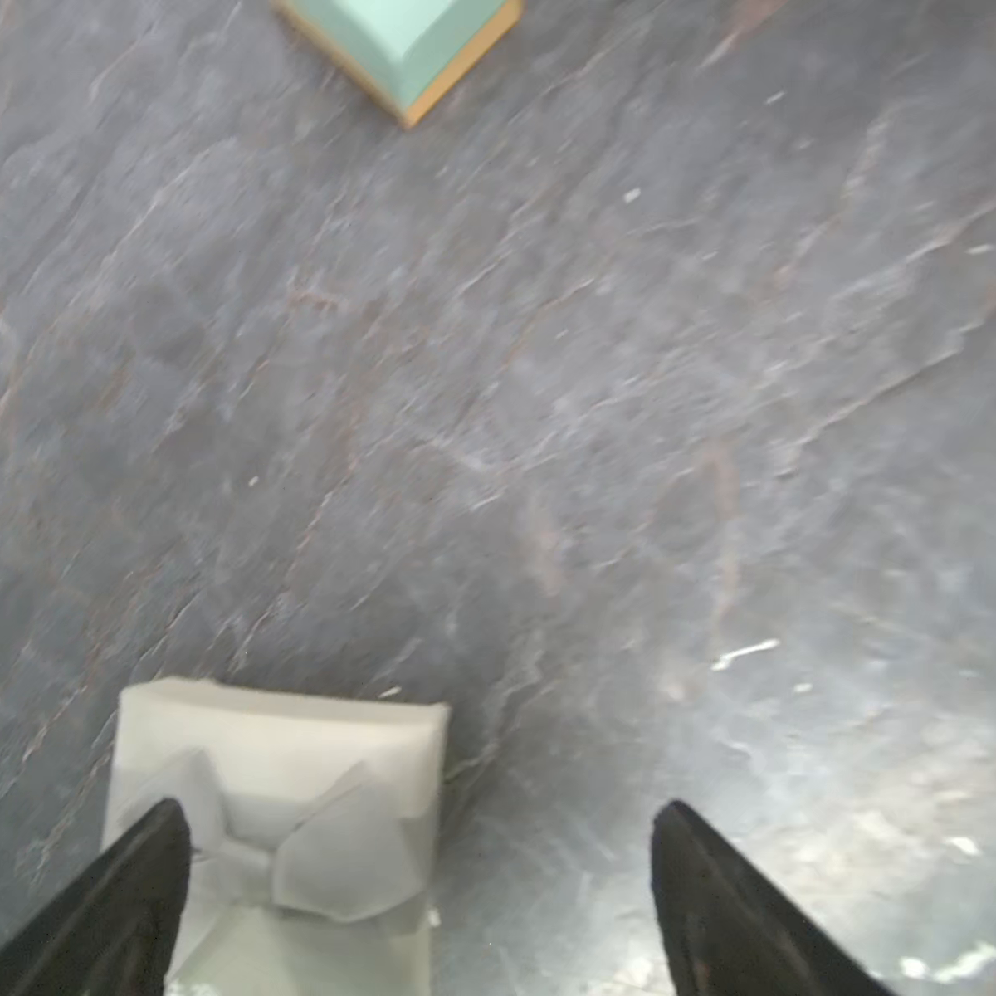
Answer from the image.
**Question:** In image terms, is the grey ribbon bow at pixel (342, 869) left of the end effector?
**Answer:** yes

